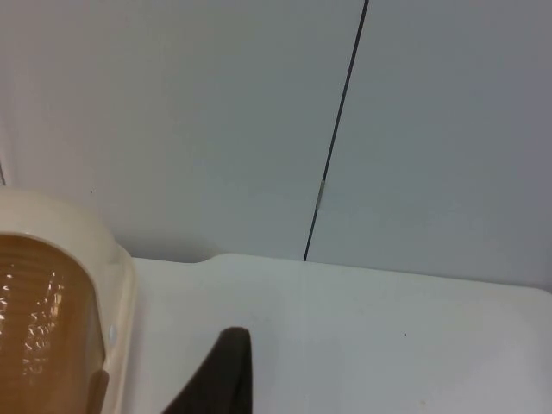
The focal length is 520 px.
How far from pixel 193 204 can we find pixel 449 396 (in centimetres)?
38.6

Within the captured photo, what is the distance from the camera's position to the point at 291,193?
2.179 ft

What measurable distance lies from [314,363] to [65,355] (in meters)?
0.319

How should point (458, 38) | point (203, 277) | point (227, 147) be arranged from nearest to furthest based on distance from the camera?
1. point (458, 38)
2. point (227, 147)
3. point (203, 277)

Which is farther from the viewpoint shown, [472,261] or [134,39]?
[472,261]

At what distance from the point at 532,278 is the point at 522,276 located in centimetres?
1.5

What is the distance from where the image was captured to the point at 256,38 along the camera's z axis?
52.4 centimetres

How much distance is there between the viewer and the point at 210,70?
1.804ft

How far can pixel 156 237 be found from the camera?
28.54 inches

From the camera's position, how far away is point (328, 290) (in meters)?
0.715

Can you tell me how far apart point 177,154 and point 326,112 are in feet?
0.605

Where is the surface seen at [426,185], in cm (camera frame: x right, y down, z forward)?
(18.7, -4.5, 65.0)

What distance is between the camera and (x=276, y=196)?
668 millimetres

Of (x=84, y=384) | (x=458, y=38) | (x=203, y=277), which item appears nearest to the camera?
(x=84, y=384)

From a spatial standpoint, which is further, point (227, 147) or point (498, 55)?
point (227, 147)

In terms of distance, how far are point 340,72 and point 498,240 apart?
13.31 inches

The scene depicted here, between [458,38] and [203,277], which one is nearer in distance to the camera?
[458,38]

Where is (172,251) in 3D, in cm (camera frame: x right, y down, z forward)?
(-14.5, 4.2, 74.4)

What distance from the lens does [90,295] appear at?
39.5 cm

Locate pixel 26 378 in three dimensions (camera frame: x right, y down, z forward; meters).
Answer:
(-0.165, 0.104, 0.353)

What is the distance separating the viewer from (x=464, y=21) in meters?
0.506

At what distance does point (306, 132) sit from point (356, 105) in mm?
64

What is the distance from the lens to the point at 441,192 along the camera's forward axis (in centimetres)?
65.8
